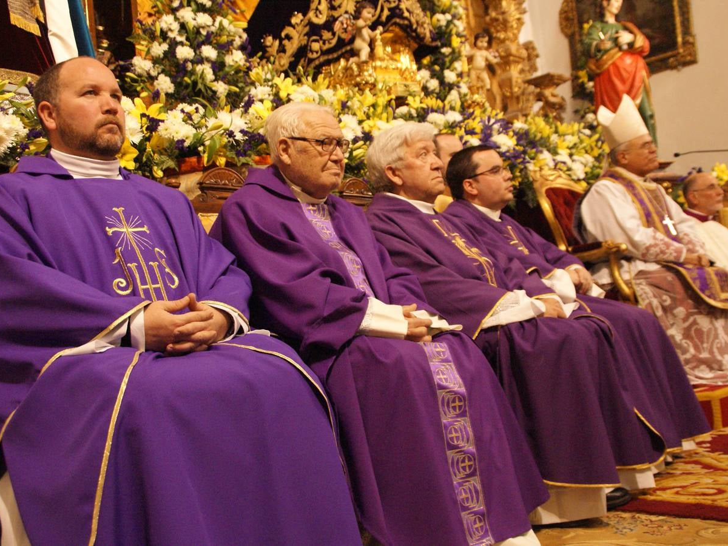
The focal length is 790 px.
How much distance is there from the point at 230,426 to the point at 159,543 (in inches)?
14.1

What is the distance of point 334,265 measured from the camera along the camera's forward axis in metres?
3.18

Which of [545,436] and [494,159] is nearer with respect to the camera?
[545,436]

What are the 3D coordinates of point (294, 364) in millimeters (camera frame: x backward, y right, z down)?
(-2431, -213, 282)

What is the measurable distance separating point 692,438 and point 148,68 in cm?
359

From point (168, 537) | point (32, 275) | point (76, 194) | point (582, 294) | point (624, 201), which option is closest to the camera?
point (168, 537)

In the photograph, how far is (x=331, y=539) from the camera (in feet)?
7.33

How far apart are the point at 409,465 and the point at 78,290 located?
3.93ft

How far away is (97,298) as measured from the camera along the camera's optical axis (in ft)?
7.75

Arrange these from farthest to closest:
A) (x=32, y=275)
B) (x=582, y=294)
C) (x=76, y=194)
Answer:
(x=582, y=294) → (x=76, y=194) → (x=32, y=275)

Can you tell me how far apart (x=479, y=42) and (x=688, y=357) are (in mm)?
5391

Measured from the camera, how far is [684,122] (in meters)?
11.5

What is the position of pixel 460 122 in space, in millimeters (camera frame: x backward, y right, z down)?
(-5792, 708, -1099)

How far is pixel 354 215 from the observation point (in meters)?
3.58

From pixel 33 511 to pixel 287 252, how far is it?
1369 mm

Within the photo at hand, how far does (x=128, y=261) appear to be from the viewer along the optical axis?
2.72 m

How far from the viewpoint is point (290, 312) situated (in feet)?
9.61

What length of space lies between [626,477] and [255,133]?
2.44 meters

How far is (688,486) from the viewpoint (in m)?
3.43

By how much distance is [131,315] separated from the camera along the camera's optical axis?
2.39 meters

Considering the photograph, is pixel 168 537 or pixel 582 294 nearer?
pixel 168 537

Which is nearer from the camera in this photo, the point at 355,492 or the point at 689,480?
the point at 355,492

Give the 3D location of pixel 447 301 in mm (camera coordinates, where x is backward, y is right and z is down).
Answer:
(-3612, 381, 129)
